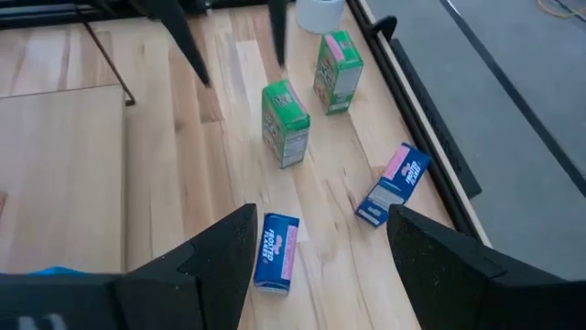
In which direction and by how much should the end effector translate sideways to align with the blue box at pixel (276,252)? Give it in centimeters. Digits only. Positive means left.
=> +3.2
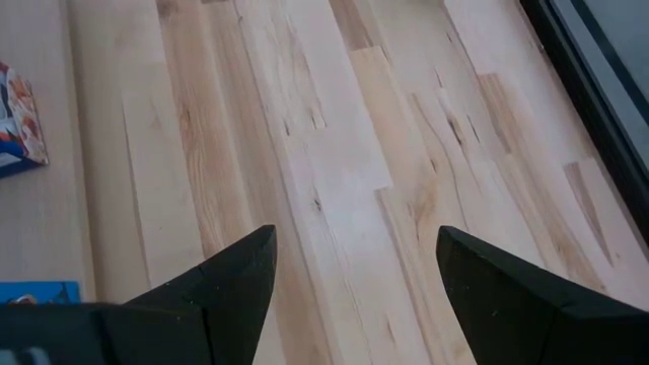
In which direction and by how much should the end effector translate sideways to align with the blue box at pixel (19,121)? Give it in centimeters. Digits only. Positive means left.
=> +21.6
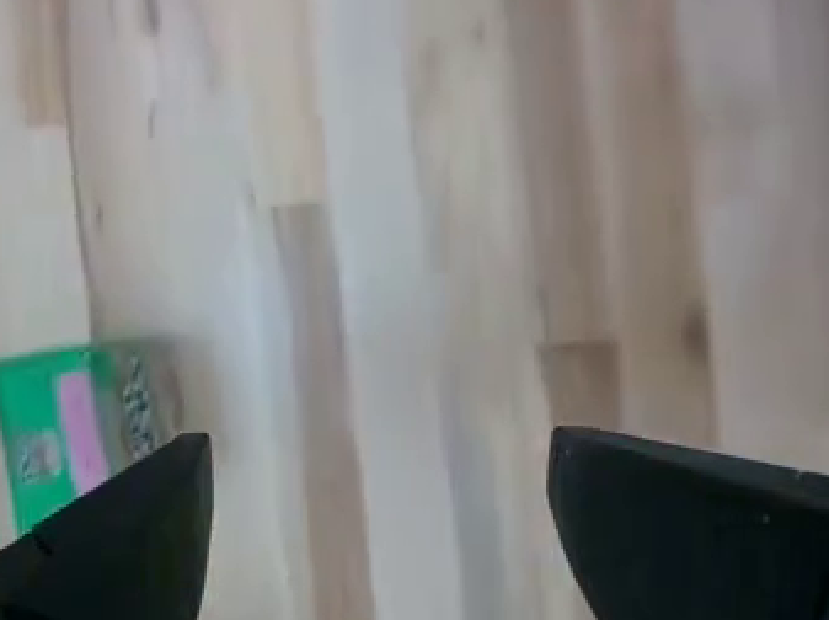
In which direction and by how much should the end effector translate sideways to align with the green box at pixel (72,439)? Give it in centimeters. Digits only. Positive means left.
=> +9.7
